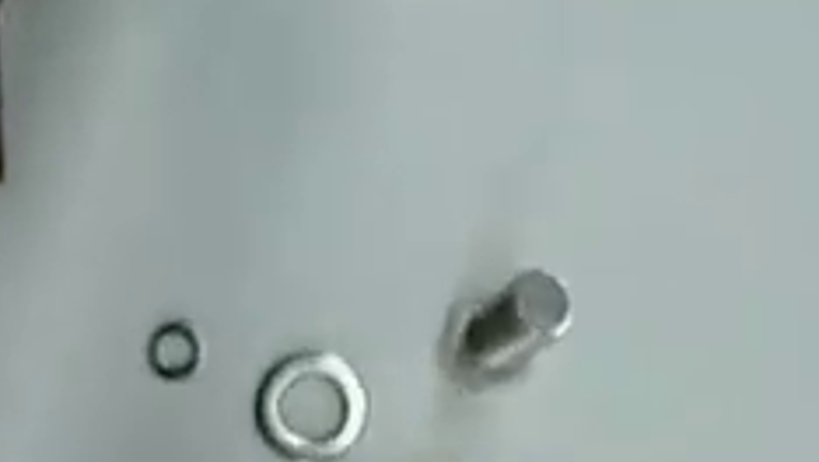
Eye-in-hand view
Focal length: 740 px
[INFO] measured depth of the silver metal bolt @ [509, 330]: 19.9 centimetres
